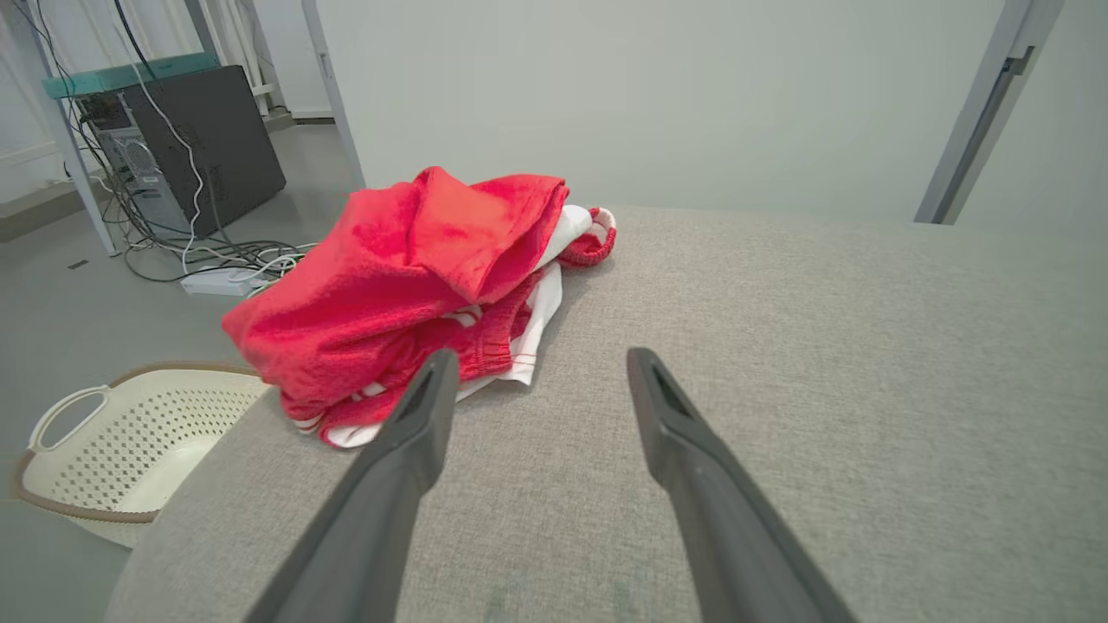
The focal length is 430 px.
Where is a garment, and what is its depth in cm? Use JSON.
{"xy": [408, 276], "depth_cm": 19.7}
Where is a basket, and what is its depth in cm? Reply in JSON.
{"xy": [121, 441], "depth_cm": 61.4}
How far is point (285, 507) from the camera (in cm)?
19.1
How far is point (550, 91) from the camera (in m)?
0.64
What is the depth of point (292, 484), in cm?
20.1
